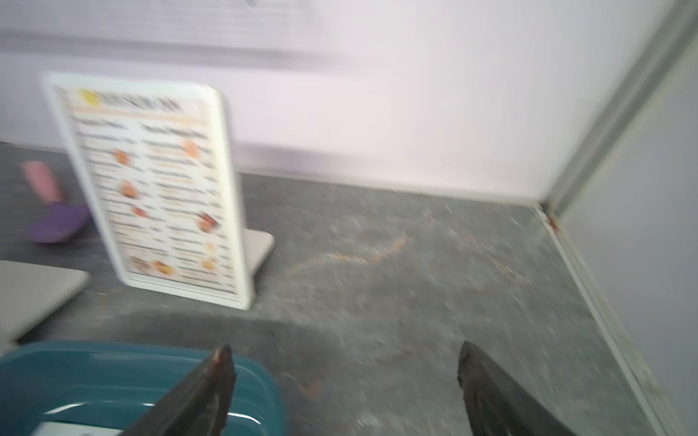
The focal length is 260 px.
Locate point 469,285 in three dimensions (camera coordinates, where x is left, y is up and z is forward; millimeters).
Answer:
(-154, -80, 333)

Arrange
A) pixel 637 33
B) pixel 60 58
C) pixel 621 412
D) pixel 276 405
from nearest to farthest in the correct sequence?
pixel 276 405, pixel 621 412, pixel 637 33, pixel 60 58

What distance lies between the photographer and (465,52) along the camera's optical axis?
0.345 meters

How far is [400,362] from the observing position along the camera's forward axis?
26.8 cm

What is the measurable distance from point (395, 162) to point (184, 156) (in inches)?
12.95

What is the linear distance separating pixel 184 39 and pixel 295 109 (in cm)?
18.7

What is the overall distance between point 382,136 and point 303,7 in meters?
0.200

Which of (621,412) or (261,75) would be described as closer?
(621,412)

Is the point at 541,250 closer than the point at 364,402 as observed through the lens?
No

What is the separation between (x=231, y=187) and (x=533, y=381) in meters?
0.339

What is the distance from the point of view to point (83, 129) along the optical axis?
22.6cm

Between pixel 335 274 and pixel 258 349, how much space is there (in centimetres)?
12.0

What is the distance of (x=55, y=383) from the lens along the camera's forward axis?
0.218 m

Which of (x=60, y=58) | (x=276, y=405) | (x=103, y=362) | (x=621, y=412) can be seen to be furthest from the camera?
(x=60, y=58)

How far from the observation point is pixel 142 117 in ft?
0.694

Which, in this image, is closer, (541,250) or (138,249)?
(138,249)

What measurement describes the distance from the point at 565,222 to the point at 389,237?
0.291 metres

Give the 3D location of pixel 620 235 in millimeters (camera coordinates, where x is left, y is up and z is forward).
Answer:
(-387, -24, 374)

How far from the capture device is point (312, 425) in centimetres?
23.1

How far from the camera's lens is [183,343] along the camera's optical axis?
273 millimetres

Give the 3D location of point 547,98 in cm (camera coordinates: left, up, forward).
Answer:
(-27.9, 15.8, 36.5)

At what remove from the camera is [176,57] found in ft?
1.310

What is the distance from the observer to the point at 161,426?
0.060 metres
